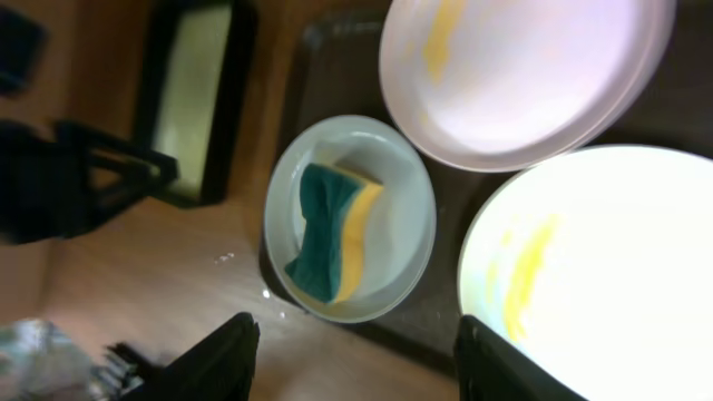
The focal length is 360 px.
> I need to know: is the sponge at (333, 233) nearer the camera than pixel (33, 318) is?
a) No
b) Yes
b
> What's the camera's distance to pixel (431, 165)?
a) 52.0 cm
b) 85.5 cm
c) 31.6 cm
c
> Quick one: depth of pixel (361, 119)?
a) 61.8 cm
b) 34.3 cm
b
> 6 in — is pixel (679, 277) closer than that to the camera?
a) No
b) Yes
a
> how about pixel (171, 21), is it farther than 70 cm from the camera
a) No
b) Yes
a
